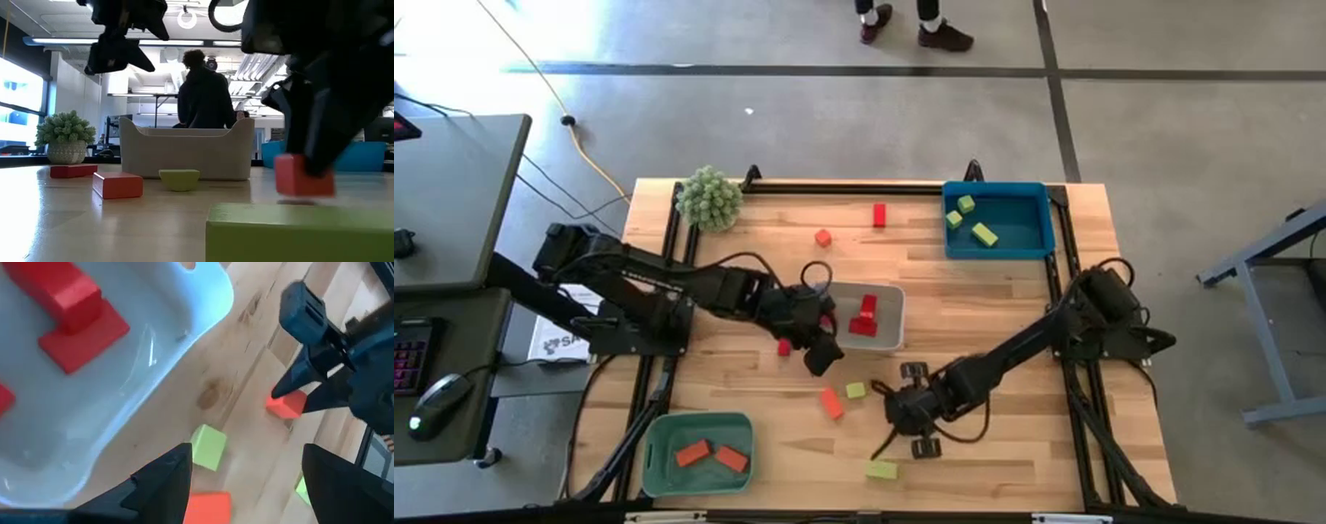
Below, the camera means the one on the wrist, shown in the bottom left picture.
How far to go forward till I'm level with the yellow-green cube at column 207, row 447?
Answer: 132 millimetres.
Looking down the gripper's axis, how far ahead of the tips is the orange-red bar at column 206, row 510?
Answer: 108 millimetres.
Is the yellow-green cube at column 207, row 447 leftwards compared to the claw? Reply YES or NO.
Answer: YES.
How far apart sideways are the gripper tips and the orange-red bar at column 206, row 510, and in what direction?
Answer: 30 millimetres to the left.
